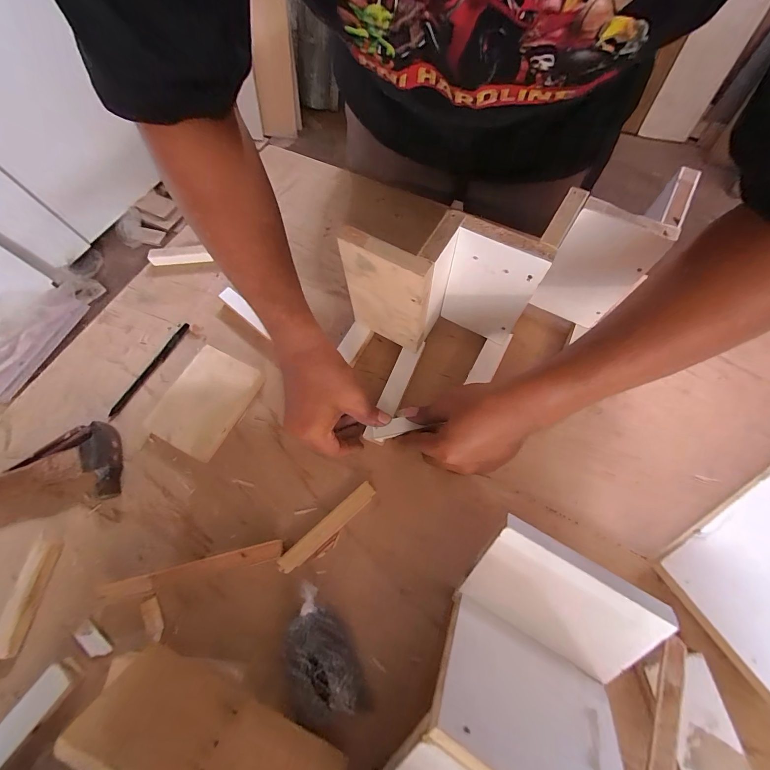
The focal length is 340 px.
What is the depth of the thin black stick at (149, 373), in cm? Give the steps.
Endpoints: (189, 324), (108, 420)
Physical size: about 17.1 cm
Apparent size = sqrt((189 - 108)^2 + (420 - 324)^2) = 126 px
Depth = focal length * physical size / apparent size = 340 * 17.1 / 126 = 46.1 cm
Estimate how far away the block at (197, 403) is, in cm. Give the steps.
Endpoints: (238, 359), (174, 447)
Physical size: about 13.9 cm
Apparent size = sqrt((238 - 174)^2 + (447 - 359)^2) = 109 px
Depth = focal length * physical size / apparent size = 340 * 13.9 / 109 = 43.4 cm
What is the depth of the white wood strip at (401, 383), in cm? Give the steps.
Endpoints: (422, 342), (391, 416)
Physical size: about 10.0 cm
Apparent size = sqrt((422 - 391)^2 + (416 - 342)^2) = 80 px
Depth = focal length * physical size / apparent size = 340 * 10.0 / 80 = 42.5 cm
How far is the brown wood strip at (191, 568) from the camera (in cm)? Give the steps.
Endpoints: (99, 598), (282, 548)
Physical size: about 19.9 cm
Apparent size = sqrt((282 - 99)^2 + (598 - 548)^2) = 190 px
Depth = focal length * physical size / apparent size = 340 * 19.9 / 190 = 35.6 cm
